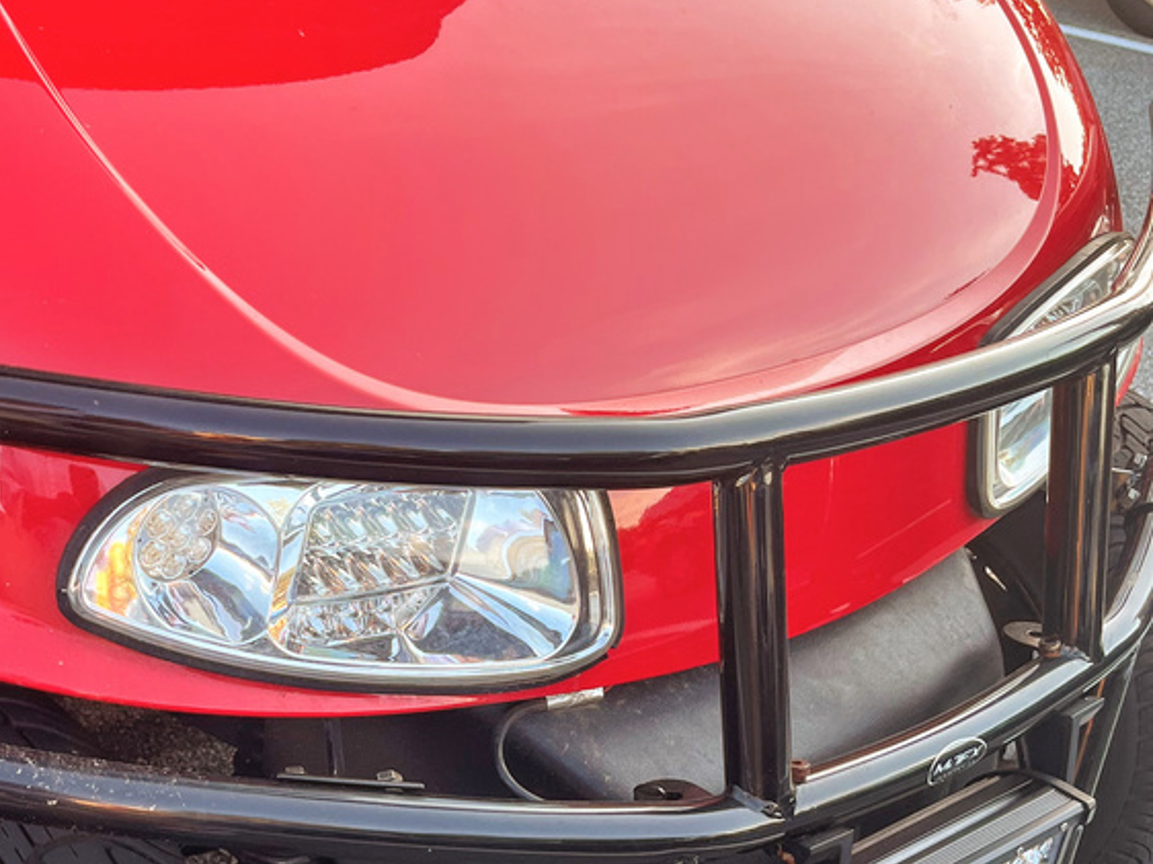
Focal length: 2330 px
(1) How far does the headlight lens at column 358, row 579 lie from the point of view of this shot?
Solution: Around 1.24 m
